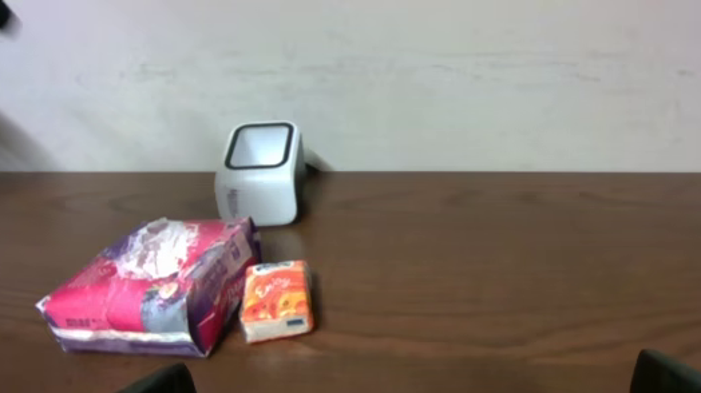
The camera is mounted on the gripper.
To slide the purple-and-red packet at [147, 302] horizontally in the image until it touches the orange Kleenex pack, which way does the purple-and-red packet at [147, 302] move, right or left?
(A) left
(B) right
(B) right
If a scanner moves across this frame right to left, which of the purple-and-red packet at [147, 302] or the orange Kleenex pack gets scanned earlier?
(A) the purple-and-red packet
(B) the orange Kleenex pack
(B) the orange Kleenex pack
With the purple-and-red packet at [147, 302] in the right hand and the orange Kleenex pack in the left, each pinched across its width, which hand has the smaller gap between its fingers, left arm or right arm?
(A) right arm
(B) left arm
(B) left arm
If someone assumed the purple-and-red packet at [147, 302] was exactly as large as the orange Kleenex pack, would they overestimate or underestimate the size of the purple-and-red packet at [147, 302]?
(A) overestimate
(B) underestimate
(B) underestimate
